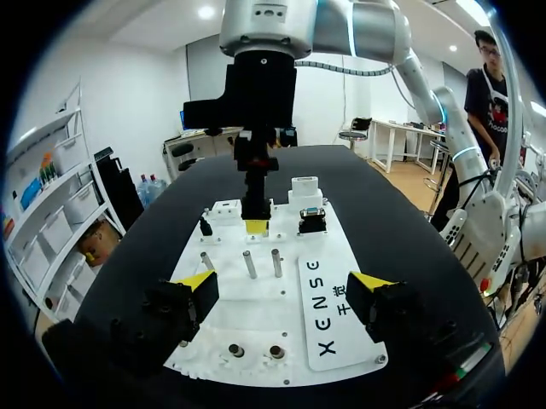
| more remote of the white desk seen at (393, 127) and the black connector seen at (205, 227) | white desk |
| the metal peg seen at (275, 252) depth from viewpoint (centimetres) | 18 |
